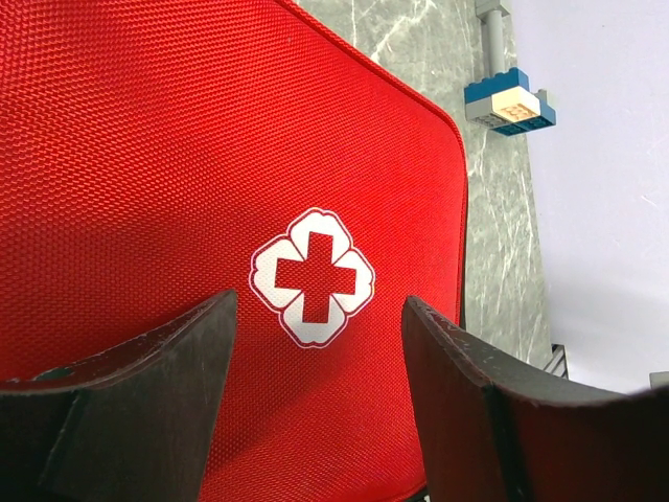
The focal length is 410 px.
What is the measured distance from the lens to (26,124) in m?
0.107

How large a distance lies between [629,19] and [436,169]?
53.0 centimetres

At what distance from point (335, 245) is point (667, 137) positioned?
59.9 cm

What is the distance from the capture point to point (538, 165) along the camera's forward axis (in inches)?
25.79

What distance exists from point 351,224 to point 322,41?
0.082 meters

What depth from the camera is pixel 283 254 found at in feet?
0.531

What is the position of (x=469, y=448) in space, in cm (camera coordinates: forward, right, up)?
(7.5, 2.5, -3.6)

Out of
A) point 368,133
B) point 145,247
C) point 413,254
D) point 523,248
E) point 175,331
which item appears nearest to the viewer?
point 175,331

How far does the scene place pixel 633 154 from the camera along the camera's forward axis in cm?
57.2

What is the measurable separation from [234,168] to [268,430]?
0.099 meters

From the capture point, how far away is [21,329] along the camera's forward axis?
0.105m

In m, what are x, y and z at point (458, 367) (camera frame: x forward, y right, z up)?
(0.082, 0.025, -0.023)

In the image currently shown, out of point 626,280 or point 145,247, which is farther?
point 626,280

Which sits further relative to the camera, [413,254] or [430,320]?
[413,254]

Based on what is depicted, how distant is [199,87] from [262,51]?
0.110 feet

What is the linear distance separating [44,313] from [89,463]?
0.062 metres

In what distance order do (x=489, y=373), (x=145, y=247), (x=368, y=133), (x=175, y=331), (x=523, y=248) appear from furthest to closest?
(x=523, y=248) → (x=368, y=133) → (x=145, y=247) → (x=175, y=331) → (x=489, y=373)

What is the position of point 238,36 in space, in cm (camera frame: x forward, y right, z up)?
(15.1, -3.5, 8.1)

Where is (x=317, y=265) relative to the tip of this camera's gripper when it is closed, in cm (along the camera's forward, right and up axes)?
(2.5, -0.1, 1.3)

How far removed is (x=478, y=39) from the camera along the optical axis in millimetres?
517

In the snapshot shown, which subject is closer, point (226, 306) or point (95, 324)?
point (95, 324)

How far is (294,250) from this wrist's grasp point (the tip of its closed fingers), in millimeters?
27

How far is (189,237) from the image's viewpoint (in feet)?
0.448

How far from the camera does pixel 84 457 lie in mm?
62

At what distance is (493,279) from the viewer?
1.714 ft

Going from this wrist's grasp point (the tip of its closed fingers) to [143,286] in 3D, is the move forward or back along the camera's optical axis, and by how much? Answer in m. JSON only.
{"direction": "back", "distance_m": 0.023}

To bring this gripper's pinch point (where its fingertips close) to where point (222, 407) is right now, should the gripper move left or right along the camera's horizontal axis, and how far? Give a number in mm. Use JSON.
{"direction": "left", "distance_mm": 33}
